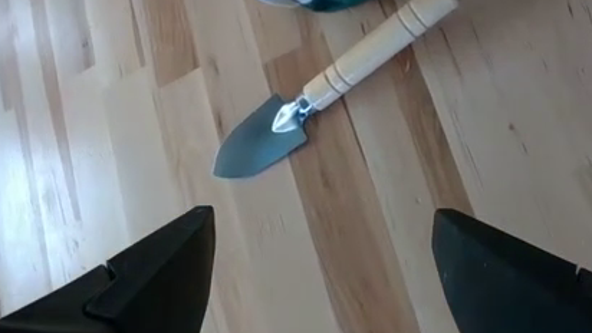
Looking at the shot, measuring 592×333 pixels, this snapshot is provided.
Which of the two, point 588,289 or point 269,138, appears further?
point 269,138

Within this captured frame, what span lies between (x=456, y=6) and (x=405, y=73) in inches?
1.74

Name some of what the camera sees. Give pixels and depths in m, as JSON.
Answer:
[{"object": "light wooden handle", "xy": [328, 86], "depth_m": 0.257}]

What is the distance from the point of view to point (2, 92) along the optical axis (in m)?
0.406

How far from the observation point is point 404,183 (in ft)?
0.827

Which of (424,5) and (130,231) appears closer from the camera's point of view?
(424,5)

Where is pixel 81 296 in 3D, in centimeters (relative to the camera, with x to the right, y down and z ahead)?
(-3.1, 1.9, 6.6)

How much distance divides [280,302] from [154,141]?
0.469 feet

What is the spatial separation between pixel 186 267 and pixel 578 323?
6.5cm

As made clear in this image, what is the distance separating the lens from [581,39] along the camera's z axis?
22.2cm

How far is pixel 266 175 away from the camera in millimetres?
288

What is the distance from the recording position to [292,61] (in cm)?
28.5

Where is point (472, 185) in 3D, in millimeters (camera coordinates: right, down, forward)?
(89, 10, 238)

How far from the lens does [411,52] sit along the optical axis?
255 millimetres

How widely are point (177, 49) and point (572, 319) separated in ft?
1.000

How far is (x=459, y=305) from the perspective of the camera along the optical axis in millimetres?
94

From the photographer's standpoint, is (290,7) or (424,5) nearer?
(424,5)

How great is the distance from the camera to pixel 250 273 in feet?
0.942
